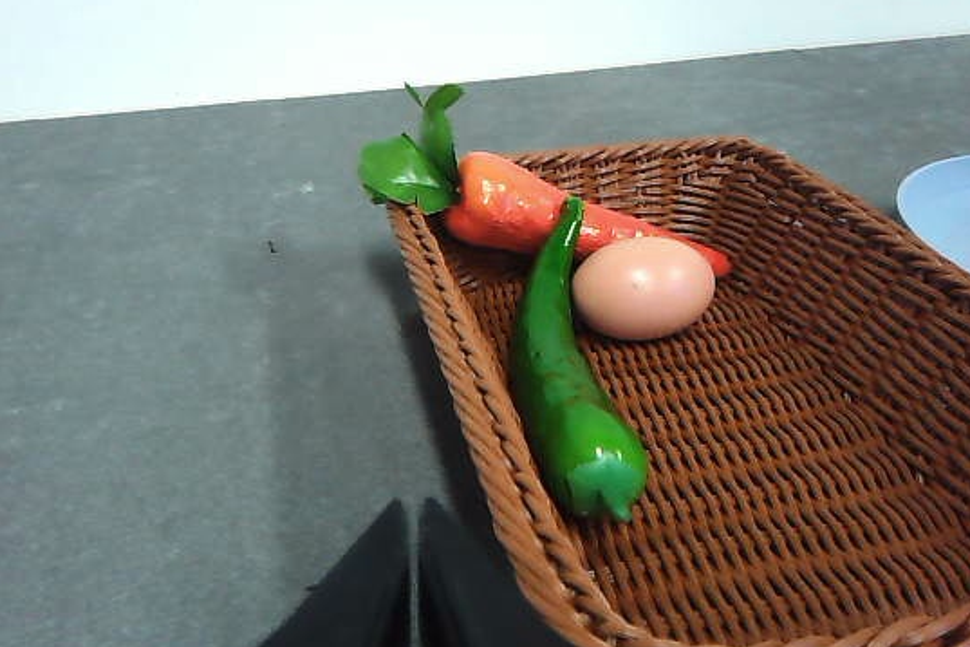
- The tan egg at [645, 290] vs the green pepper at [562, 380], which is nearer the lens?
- the green pepper
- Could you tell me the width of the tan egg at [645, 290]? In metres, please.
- approximately 0.058 m
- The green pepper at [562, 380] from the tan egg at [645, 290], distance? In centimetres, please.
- approximately 7.3 cm
